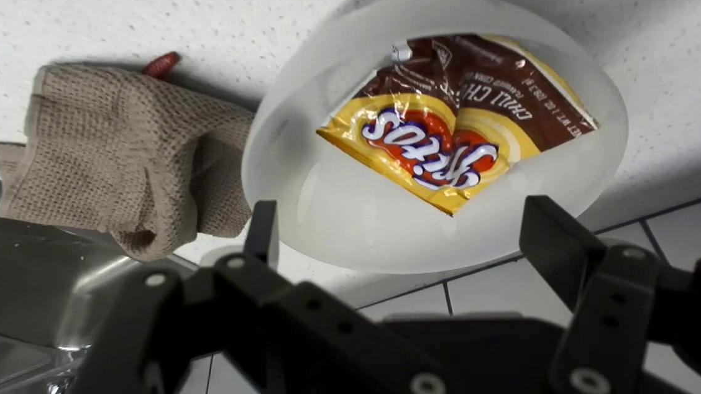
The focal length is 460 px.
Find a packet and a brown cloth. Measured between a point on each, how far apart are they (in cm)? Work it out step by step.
Packet: at (467, 109), depth ≈ 24.1 cm
Brown cloth: at (124, 169), depth ≈ 30.6 cm
Difference across the image ≈ 21.0 cm
Depth difference = 30.6 − 24.1 = 6.5 cm
Straight-line distance = √(difference across the image² + depth difference²) = √(21.0² + 6.5²) = 22.0 cm
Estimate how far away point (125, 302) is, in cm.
10.1
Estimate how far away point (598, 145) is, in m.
0.24
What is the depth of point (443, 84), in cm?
22.9
